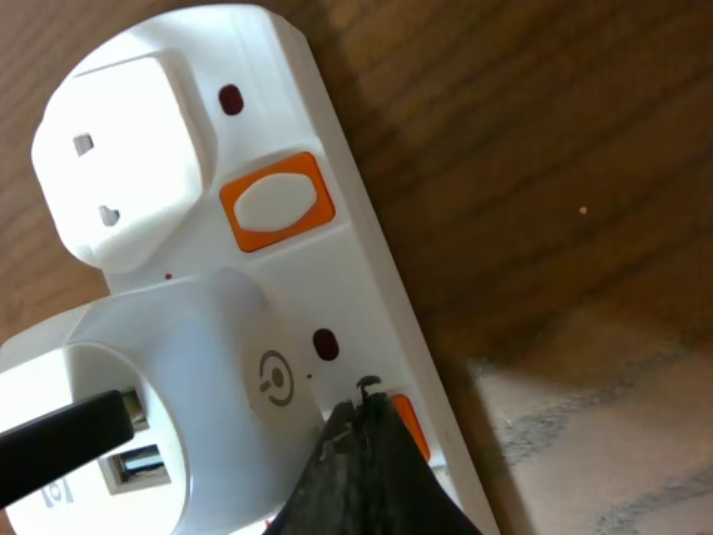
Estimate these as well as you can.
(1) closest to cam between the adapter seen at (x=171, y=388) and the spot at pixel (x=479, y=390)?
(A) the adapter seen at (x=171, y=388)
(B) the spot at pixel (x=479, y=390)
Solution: A
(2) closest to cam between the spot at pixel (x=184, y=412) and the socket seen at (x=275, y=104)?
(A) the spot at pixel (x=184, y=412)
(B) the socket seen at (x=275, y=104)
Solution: A
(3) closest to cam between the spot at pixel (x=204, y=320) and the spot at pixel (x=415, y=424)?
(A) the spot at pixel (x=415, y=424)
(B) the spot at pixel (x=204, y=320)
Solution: B
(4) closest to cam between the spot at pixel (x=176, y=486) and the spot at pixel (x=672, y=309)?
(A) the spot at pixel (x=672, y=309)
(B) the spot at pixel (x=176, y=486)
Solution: B
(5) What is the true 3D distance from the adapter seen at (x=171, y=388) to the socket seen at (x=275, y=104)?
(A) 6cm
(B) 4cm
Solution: A
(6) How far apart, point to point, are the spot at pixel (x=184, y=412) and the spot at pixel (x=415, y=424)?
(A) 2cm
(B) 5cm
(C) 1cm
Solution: B
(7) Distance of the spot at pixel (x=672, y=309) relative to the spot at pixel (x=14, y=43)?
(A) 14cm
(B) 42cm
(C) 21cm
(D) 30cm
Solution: C
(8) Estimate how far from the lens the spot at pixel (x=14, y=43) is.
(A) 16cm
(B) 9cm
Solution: A
